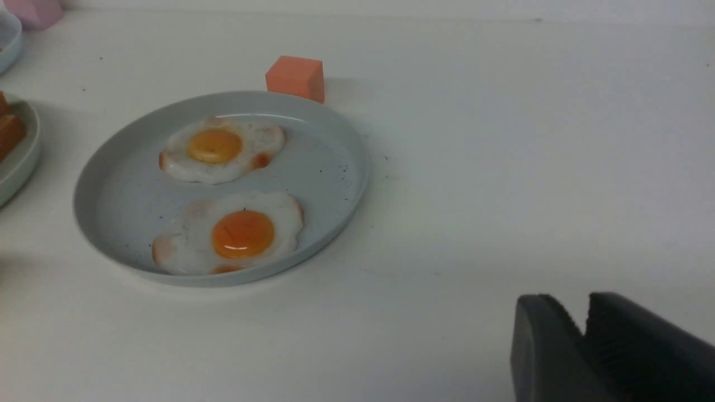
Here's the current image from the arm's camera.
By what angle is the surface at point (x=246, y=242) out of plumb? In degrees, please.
around 76°

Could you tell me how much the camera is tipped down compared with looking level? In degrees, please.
around 43°

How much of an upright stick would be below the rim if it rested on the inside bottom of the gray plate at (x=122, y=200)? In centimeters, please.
around 1.6 cm

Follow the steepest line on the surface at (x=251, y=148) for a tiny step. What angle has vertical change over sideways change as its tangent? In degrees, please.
around 5°

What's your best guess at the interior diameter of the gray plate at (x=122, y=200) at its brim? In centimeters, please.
around 17.3 cm

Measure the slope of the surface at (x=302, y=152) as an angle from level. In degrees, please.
around 1°

